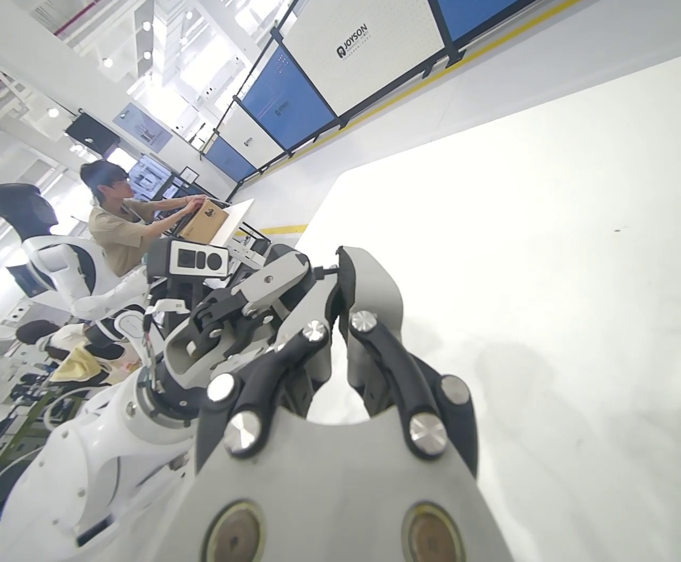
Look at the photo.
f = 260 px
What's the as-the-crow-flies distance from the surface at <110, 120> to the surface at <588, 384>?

5.73 m

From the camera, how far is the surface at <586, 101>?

0.30 m

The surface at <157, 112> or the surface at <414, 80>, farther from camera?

the surface at <157, 112>

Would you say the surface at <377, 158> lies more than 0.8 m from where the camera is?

yes

